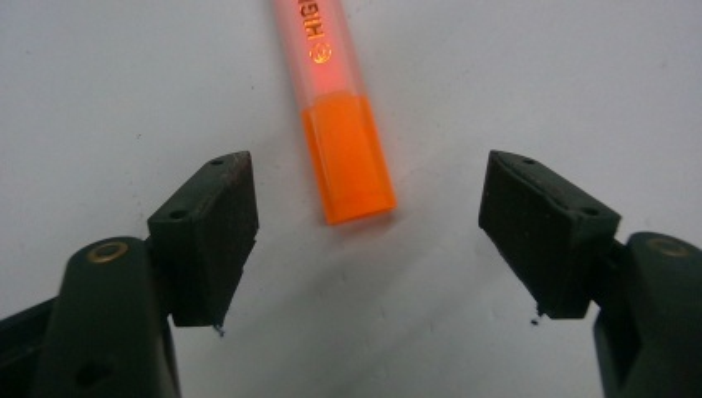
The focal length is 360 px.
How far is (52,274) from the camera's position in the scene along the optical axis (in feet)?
0.411

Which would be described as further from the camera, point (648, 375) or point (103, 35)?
point (103, 35)

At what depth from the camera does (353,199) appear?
0.117 meters

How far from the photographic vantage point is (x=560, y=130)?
0.433ft

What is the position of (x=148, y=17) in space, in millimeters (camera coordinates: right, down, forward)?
(-80, -72, 140)

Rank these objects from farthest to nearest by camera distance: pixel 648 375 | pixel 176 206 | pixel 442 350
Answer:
pixel 442 350 > pixel 176 206 > pixel 648 375

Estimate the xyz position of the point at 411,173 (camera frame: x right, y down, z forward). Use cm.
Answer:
(2.2, -0.9, 13.0)

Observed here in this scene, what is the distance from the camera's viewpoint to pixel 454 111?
0.133m

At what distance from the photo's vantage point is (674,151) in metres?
0.130

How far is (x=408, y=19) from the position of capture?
0.139 meters

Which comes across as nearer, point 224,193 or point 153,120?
point 224,193

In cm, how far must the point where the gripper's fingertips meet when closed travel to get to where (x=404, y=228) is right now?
2.8

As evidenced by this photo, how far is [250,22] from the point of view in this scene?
14.0cm

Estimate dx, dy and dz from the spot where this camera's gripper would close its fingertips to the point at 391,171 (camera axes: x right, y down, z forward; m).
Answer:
(0.010, -0.005, 0.023)

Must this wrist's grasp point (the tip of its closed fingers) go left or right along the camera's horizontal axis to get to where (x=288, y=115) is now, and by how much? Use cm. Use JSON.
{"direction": "left", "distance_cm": 2.8}

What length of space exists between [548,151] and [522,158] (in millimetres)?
45

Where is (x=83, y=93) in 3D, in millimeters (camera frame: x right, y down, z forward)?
(-102, -40, 136)

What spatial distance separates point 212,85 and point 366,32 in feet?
0.205

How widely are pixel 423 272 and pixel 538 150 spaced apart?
0.204ft

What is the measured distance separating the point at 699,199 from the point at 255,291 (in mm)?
161

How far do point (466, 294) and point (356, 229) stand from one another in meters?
0.044

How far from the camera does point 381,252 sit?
0.126 metres

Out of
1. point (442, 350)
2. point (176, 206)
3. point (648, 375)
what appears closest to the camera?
point (648, 375)

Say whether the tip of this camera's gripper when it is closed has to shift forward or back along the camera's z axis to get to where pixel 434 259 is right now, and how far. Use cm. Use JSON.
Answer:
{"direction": "forward", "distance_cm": 1.8}

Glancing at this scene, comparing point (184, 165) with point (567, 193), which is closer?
point (567, 193)

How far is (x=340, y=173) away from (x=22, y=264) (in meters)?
0.117

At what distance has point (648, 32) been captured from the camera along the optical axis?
13.8 centimetres
